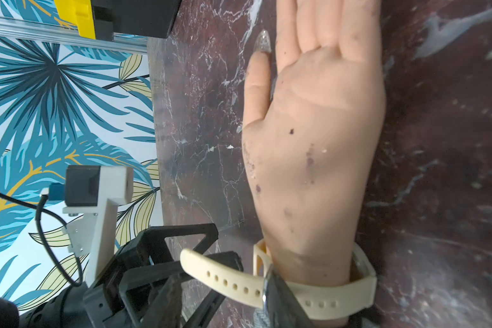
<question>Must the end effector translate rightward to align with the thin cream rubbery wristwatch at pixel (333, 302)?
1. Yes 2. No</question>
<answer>1</answer>
